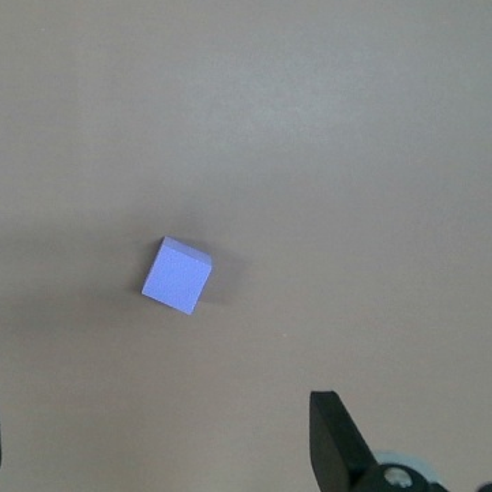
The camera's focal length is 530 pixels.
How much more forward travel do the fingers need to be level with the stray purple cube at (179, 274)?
The stray purple cube at (179, 274): 41.2 centimeters.

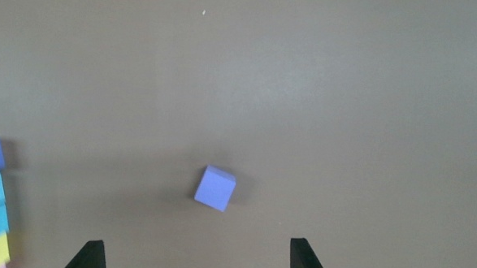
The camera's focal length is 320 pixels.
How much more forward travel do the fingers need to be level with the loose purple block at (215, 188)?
The loose purple block at (215, 188): 41.2 centimeters.

